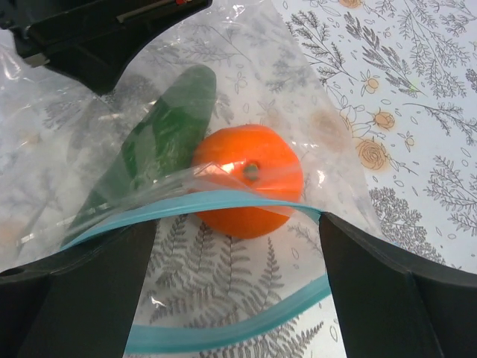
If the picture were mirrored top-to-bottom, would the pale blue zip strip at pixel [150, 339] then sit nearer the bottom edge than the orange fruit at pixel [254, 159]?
No
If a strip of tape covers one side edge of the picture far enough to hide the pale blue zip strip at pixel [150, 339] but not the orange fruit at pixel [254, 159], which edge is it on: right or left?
Left
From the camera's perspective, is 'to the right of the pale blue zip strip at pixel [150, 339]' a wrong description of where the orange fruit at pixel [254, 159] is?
No
